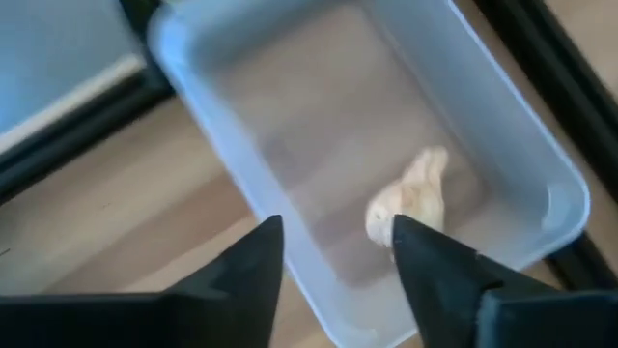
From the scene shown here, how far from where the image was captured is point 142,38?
0.617 feet

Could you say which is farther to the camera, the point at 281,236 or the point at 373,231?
the point at 373,231

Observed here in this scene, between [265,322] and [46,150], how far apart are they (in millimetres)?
218

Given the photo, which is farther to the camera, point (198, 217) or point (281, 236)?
point (198, 217)

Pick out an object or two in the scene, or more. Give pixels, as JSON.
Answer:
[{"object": "translucent white plastic bin", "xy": [541, 184]}]

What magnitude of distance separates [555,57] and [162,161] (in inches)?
10.17

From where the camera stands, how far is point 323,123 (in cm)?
20.7

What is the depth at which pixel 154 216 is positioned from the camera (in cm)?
21.4

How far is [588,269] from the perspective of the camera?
176 mm

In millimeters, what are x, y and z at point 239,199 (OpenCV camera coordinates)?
(-50, 17, 210)

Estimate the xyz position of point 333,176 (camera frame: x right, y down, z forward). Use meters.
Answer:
(0.012, 0.001, 0.205)

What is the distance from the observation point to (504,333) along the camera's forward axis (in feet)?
0.176

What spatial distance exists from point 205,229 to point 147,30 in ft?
0.424

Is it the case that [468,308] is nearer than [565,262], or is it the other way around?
[468,308]

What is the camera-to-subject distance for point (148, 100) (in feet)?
0.681

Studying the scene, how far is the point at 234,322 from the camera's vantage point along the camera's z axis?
0.054 metres

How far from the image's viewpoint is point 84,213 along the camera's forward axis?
0.713 feet

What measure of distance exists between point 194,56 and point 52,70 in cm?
13.3
